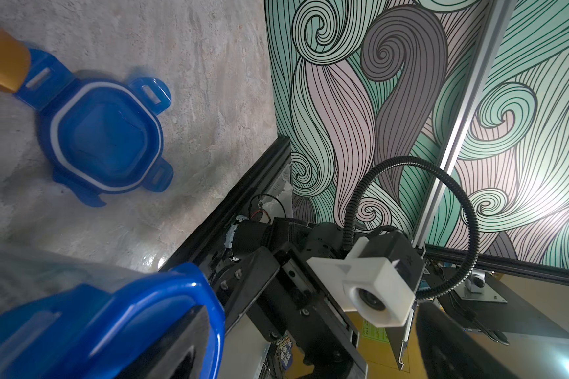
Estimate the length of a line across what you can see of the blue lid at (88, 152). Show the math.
True span ≈ 8.9 cm
Edge pixels: (78, 197), (107, 80)
Span in the image = √((107 − 78)² + (197 − 80)²) = 121 px
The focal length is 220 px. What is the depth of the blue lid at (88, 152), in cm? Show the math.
Distance = focal length × true span ÷ span in the image = 220 × 8.9 ÷ 121 = 16.2 cm
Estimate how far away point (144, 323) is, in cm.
7.2
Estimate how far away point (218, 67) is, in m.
0.30
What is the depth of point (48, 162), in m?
0.15
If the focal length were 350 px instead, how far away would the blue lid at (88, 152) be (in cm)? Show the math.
Distance = focal length × true span ÷ span in the image = 350 × 8.9 ÷ 121 = 25.7 cm
